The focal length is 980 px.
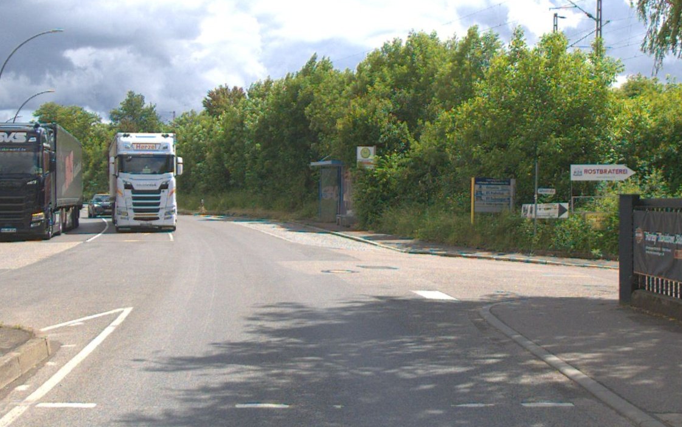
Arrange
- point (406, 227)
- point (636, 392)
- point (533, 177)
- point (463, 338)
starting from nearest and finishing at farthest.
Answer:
1. point (636, 392)
2. point (463, 338)
3. point (533, 177)
4. point (406, 227)

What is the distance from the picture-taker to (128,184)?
40130 mm

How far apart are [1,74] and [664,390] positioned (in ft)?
168

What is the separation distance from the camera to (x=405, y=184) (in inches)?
1568

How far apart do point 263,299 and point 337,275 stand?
4647mm

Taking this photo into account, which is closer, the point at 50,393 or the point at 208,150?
the point at 50,393

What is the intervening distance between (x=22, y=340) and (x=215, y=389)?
7.73ft

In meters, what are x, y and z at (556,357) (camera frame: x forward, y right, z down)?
(9.05, 1.96, 1.25)

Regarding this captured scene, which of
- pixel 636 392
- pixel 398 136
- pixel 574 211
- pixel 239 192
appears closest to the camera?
pixel 636 392

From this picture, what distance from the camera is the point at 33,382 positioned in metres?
7.83

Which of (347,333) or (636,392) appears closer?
(636,392)

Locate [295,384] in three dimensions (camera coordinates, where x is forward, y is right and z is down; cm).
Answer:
(788, -36, 130)

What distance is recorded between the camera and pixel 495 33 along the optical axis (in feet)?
123

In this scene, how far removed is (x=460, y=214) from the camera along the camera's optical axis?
35065mm

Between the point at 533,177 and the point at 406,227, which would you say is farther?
the point at 406,227

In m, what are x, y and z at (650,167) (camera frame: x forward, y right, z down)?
(33.12, 10.31, -1.45)

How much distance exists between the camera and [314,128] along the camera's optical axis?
5310 centimetres

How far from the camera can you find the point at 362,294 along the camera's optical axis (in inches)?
595

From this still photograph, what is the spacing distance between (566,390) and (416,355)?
1.87m

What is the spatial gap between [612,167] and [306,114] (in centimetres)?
2573

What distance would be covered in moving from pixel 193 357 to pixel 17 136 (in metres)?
26.2

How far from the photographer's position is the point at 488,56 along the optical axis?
122 ft

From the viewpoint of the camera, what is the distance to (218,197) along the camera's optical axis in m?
77.6
